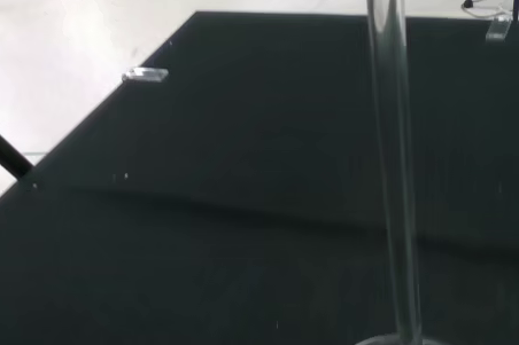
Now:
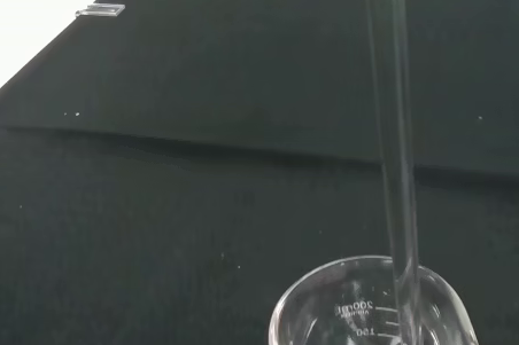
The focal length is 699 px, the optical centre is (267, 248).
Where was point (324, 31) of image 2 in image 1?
[354, 103]
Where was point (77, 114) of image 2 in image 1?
[126, 175]
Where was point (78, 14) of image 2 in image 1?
[125, 78]
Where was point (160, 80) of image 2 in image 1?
[202, 145]
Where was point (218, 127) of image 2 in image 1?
[257, 192]
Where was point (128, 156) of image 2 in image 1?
[173, 217]
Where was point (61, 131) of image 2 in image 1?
[111, 191]
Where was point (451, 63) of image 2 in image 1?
[474, 138]
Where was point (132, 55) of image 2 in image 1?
[176, 120]
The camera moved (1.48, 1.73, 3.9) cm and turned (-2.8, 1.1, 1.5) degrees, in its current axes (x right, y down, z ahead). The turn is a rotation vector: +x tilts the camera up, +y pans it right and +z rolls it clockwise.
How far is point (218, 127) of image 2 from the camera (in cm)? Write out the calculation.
In image 1: (257, 192)
Lens distortion: small
Corrected for the turn = (257, 192) rotated by (2.8, -1.1, -1.5) degrees = (242, 158)
Shift in y = 158 - 127 = 31 px
Pixels from centre = 158 - 248 = -90 px
Depth = (focal length * move down - pixels from centre * move ahead) / shift = (699 * 1.73 - (-90) * 3.9) / 31 = (1209.27 - (-351)) / 31 = 1560.27 / 31 = 50.3 cm
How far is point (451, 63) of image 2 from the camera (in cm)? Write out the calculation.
In image 1: (474, 138)
Lens distortion: small
Corrected for the turn = (474, 138) rotated by (2.8, -1.1, -1.5) degrees = (458, 98)
Shift in y = 98 - 63 = 35 px
Pixels from centre = 98 - 248 = -150 px
Depth = (focal length * move down - pixels from centre * move ahead) / shift = (699 * 1.73 - (-150) * 3.9) / 35 = (1209.27 - (-585)) / 35 = 1794.27 / 35 = 51.3 cm
